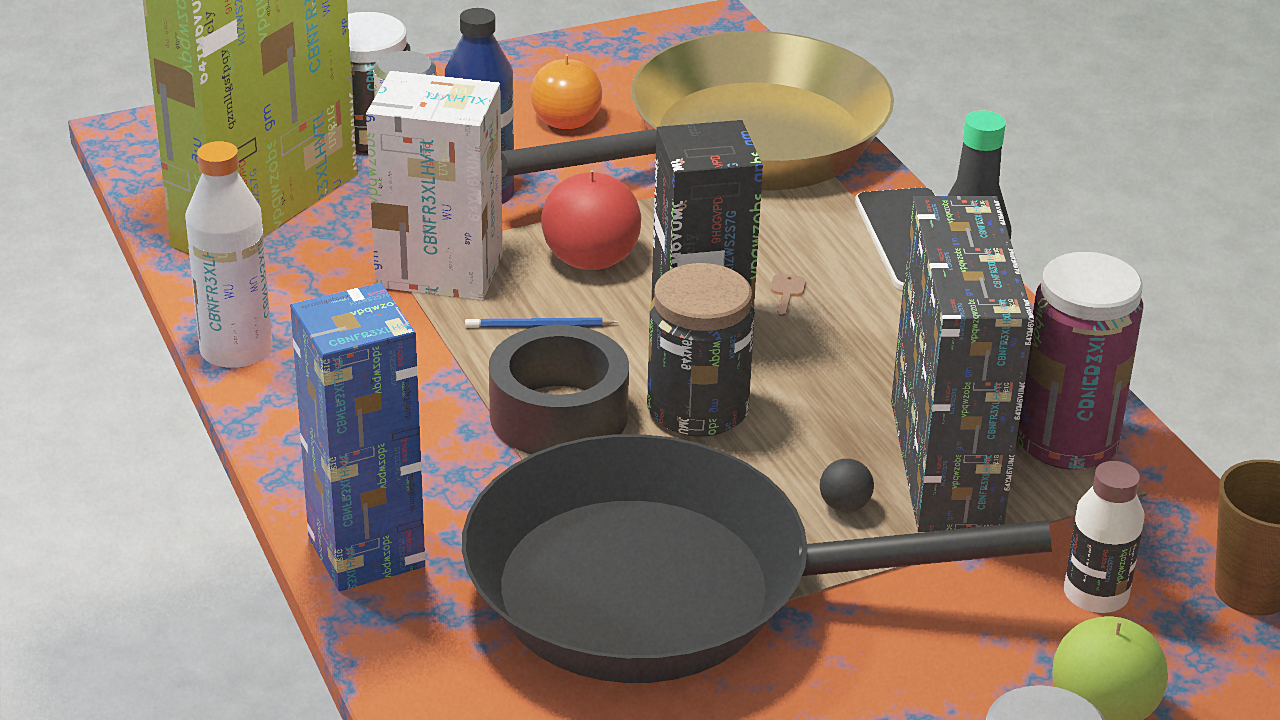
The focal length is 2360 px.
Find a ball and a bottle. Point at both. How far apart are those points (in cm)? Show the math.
Ball: at (846, 485), depth ≈ 171.1 cm
Bottle: at (1105, 540), depth ≈ 161.9 cm
Gap across the image ≈ 17.3 cm
Depth gap = 171.1 − 161.9 = 9.2 cm
Distance = √(gap across the image² + depth gap²) = √(17.3² + 9.2²) = 19.6 cm
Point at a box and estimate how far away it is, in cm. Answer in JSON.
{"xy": [960, 362], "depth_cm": 163.0}
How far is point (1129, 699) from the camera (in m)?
1.523
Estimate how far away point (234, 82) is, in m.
1.917
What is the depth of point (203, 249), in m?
1.808
